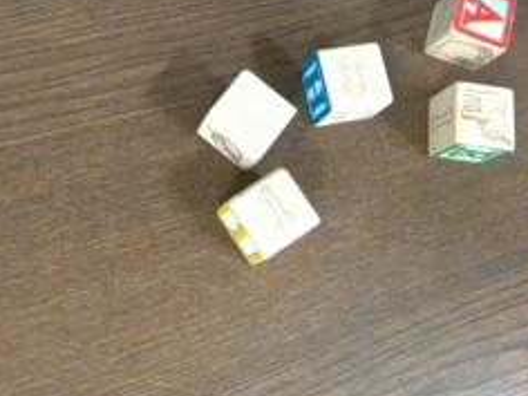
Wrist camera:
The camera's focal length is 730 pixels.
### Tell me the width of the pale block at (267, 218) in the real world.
Around 1.4 inches

